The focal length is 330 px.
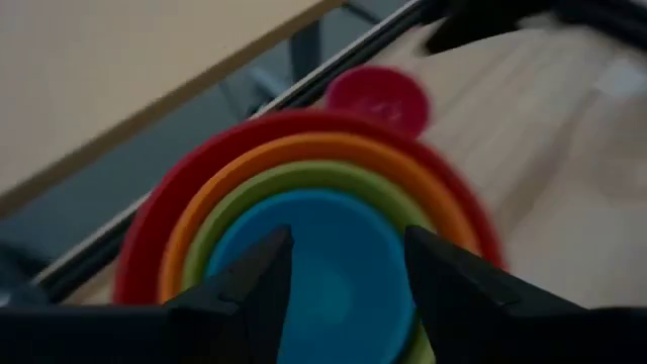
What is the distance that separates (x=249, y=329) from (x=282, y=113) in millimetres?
238

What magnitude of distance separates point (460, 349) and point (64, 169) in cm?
42.5

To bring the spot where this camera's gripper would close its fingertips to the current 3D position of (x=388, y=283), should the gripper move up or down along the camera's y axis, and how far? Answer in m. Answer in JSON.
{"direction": "down", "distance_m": 0.058}

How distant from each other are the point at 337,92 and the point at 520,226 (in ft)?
0.823

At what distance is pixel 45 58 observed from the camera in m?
0.422

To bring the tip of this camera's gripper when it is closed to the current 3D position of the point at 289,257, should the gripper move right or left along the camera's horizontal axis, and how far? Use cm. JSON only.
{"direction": "left", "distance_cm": 2.1}

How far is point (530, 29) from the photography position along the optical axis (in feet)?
1.694

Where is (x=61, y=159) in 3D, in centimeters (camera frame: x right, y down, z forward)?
(-28.4, -2.8, 34.7)

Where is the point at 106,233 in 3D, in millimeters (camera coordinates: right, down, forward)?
(-221, 48, 327)

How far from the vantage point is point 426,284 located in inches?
3.52

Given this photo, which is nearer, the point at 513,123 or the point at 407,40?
the point at 513,123

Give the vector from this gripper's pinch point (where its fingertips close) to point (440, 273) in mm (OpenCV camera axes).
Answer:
(18, 3, -29)

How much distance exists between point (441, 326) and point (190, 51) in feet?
1.514

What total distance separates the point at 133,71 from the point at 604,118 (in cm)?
61.7

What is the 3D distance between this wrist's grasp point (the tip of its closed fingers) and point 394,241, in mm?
165

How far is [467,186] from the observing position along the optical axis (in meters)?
0.249

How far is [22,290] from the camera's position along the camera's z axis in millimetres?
287

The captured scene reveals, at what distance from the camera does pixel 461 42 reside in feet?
0.870

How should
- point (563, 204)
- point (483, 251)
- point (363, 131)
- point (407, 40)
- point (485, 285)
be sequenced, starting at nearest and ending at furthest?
point (485, 285) < point (483, 251) < point (363, 131) < point (563, 204) < point (407, 40)

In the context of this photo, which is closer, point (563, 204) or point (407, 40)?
point (563, 204)

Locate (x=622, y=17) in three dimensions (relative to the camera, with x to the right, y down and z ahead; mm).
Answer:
(459, -260, 504)

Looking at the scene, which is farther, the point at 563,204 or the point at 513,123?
the point at 513,123

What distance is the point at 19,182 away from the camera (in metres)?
0.331

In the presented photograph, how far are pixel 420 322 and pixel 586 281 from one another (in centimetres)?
21.0

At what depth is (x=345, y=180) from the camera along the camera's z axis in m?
0.284

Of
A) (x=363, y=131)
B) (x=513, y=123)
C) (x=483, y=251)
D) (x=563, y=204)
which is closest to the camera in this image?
(x=483, y=251)

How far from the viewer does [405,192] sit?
0.273 meters
